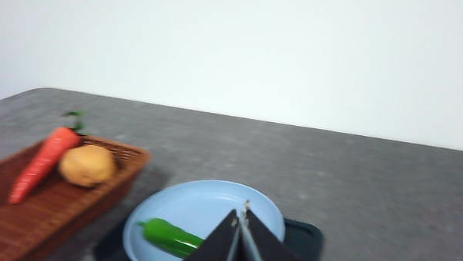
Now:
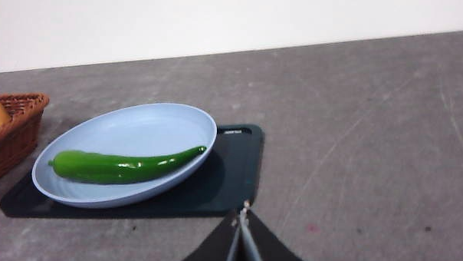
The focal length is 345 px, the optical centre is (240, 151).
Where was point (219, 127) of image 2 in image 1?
[285, 220]
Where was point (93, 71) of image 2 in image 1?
[184, 117]
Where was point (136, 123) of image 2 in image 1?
[214, 195]
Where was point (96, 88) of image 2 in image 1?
[184, 139]
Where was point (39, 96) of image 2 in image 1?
[142, 153]
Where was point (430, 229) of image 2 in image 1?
out of view
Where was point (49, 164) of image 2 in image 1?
[139, 224]
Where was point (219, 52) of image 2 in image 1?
[297, 125]
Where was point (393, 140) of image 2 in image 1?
out of view
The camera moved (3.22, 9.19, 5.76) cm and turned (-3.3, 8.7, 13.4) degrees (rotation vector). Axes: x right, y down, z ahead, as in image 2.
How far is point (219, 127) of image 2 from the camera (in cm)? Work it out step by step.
Same point in image 1: (285, 220)
Lens distortion: small
Without the rotation = (285, 220) rotated by (3.3, -8.7, -13.4) degrees = (245, 193)
Parallax in y = 193 − 127 = 66 px
Pixels from centre = 193 − 151 = 42 px
Depth = (focal length × move down − pixels from centre × move ahead) ÷ parallax = (345 × 9.19 − 42 × 5.76) ÷ 66 = (3170.55 − 241.92) ÷ 66 = 2928.63 ÷ 66 = 44.4 cm
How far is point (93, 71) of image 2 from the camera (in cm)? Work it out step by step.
Same point in image 1: (184, 117)
Lens distortion: small
Without the rotation = (184, 117) rotated by (3.3, -8.7, -13.4) degrees = (119, 116)
Parallax in y = 116 − 71 = 45 px
Pixels from centre = 116 − 151 = -35 px
Depth = (focal length × move down − pixels from centre × move ahead) ÷ parallax = (345 × 9.19 − (-35) × 5.76) ÷ 45 = (3170.55 − (-201.6)) ÷ 45 = 3372.15 ÷ 45 = 74.9 cm
